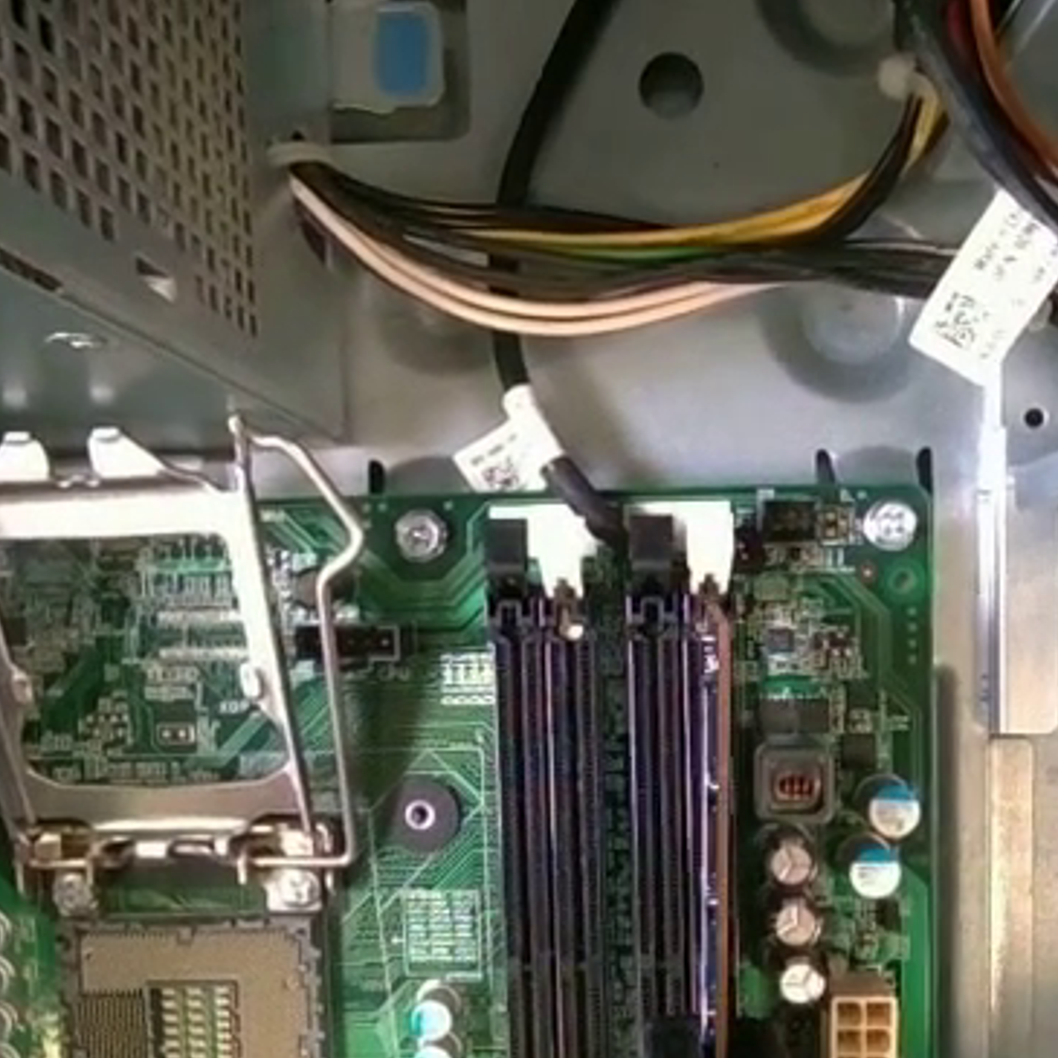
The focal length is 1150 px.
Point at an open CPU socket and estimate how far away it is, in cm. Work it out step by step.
Position in the image: (195, 1044)
Endpoints: (67, 1053), (316, 1042)
Size in the image = sqrt((316 - 67)^2 + (1053 - 1042)^2) = 249 px
Actual size: about 4.0 cm
Depth = focal length * actual size / size in the image = 1150 * 4.0 / 249 = 18.5 cm
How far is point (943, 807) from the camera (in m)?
0.19
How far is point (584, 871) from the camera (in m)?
0.18
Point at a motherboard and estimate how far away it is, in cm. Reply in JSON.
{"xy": [389, 731], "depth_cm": 17.9}
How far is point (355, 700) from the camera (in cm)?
17.9
